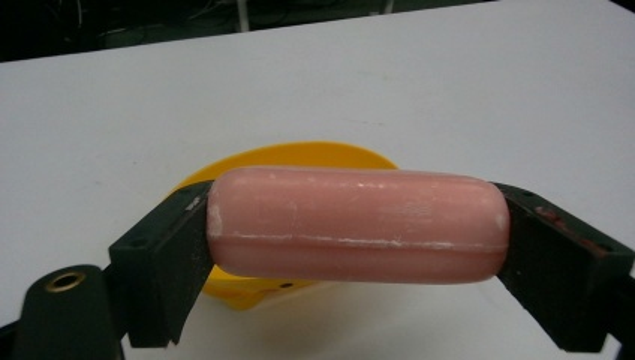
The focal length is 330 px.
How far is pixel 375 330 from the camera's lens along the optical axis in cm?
17.5

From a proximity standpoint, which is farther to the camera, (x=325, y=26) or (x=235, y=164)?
(x=325, y=26)

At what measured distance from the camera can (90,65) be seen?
306mm

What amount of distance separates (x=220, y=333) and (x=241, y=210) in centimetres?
12.3

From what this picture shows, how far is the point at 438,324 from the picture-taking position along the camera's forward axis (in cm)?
17.9

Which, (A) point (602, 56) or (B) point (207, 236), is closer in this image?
(B) point (207, 236)

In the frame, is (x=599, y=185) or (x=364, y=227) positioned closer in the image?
(x=364, y=227)

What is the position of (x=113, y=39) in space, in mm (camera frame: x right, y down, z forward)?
(-760, -522, 1203)

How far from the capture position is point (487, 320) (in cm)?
18.2

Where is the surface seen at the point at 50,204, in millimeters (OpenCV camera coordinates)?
(-175, 17, 211)

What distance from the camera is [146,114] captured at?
268mm

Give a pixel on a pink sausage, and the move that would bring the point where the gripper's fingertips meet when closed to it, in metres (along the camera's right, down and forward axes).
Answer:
(357, 225), offset (-0.001, 0.004, -0.037)

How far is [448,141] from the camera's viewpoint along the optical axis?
0.269 metres

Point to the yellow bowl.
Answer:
(300, 159)

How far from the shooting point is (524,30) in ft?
1.331

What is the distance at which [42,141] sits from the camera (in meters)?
0.245

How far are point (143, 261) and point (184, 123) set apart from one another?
224 mm

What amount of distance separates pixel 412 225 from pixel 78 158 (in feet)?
0.840

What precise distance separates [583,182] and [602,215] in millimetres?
30
